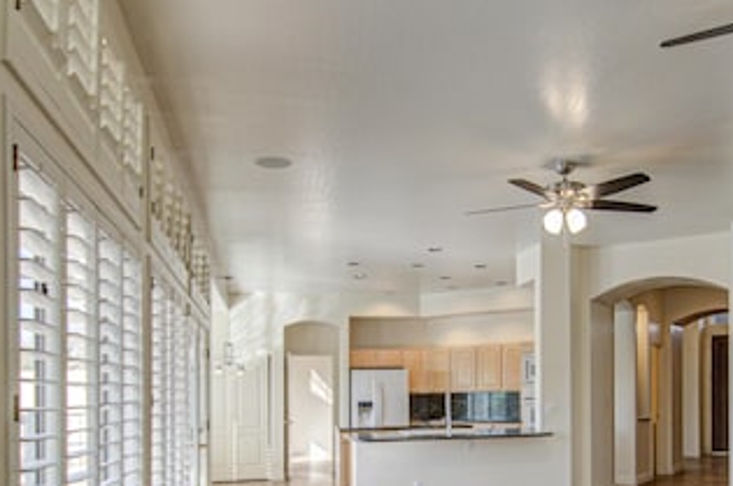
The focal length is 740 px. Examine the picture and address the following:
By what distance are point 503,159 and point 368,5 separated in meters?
2.30

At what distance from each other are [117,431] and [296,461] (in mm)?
11847

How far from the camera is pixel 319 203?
267 inches

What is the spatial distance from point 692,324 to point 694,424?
73.6 inches

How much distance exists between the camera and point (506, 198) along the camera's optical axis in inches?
257

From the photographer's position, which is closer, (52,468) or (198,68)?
(52,468)

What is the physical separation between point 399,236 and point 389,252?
879mm

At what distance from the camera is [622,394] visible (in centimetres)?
1008

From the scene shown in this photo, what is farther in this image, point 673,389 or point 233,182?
point 673,389

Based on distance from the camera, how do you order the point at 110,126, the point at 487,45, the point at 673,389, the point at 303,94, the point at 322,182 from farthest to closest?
the point at 673,389, the point at 322,182, the point at 303,94, the point at 487,45, the point at 110,126

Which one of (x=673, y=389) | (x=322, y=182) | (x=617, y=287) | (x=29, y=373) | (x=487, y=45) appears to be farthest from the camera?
(x=673, y=389)

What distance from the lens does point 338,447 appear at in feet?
35.2

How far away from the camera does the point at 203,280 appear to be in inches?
302

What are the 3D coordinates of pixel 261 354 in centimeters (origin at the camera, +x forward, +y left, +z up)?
(1187, 163, -182)

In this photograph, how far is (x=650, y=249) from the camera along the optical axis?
815 centimetres

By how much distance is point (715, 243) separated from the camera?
767 cm

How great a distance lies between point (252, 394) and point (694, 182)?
780 cm

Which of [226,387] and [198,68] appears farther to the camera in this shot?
[226,387]

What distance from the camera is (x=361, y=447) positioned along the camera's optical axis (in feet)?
25.9

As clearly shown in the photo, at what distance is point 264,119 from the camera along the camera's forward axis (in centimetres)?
483

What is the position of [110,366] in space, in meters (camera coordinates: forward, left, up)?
(2.89, 0.96, -0.48)

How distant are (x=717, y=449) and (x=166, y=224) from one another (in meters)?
13.3

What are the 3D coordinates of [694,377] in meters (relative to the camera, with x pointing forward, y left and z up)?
(12.60, -5.98, -2.44)
